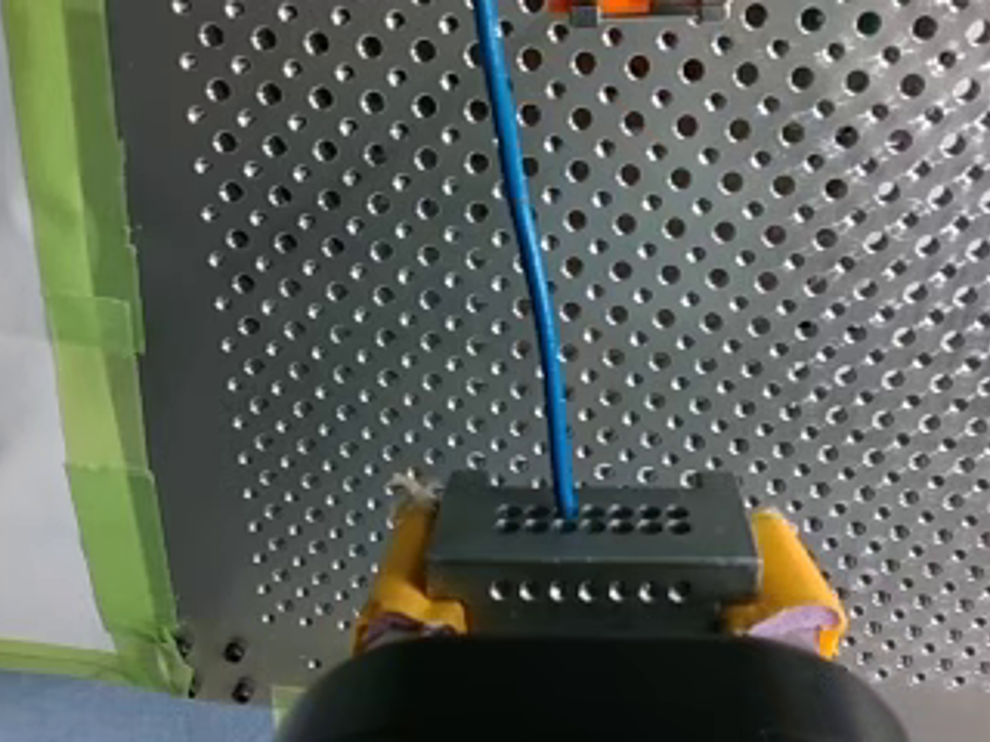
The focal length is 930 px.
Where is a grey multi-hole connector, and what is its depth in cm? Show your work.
Location: (635, 567)
Opposite edges: (428, 553), (756, 553)
Size in the image = 756 - 428 = 328 px
Actual size ≈ 4.4 cm
Distance = focal length · actual size / size in the image = 930 · 4.4 / 328 = 12.5 cm
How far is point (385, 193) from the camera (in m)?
0.38
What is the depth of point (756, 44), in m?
0.34
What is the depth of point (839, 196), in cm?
36.5
